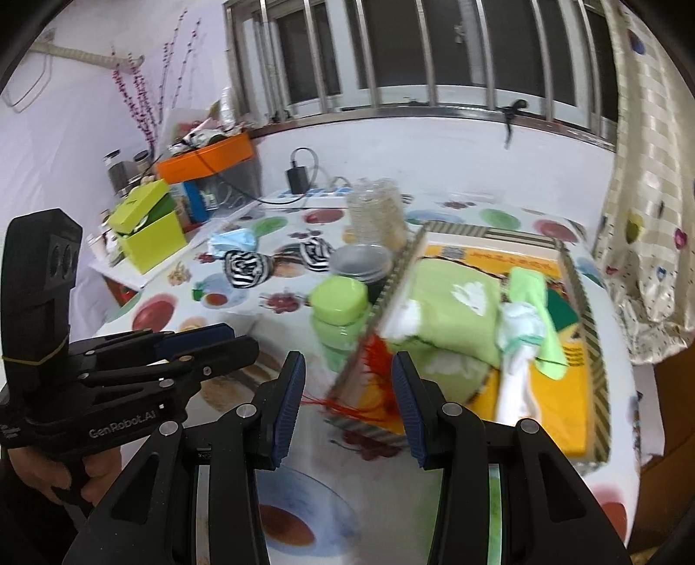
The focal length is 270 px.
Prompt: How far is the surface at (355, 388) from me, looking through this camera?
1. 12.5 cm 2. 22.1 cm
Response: 2.

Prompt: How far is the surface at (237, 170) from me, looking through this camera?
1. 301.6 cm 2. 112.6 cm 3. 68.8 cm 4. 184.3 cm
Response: 3.

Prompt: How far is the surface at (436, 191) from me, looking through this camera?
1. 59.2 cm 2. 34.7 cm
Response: 1.

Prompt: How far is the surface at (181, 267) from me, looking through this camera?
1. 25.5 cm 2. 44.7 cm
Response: 2.

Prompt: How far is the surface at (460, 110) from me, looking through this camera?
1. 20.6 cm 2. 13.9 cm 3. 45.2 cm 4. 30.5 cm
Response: 3.

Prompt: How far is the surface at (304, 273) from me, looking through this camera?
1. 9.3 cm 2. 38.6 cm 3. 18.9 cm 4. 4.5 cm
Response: 2.

